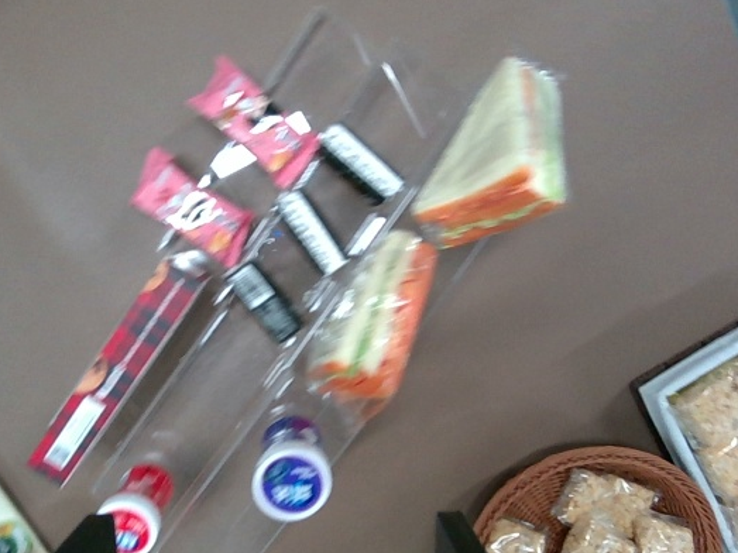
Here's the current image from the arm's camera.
For a straight-on approach to the near-identical wedge located at 494,155, shift the end effector 5.0 inches to the right and 5.6 inches up.
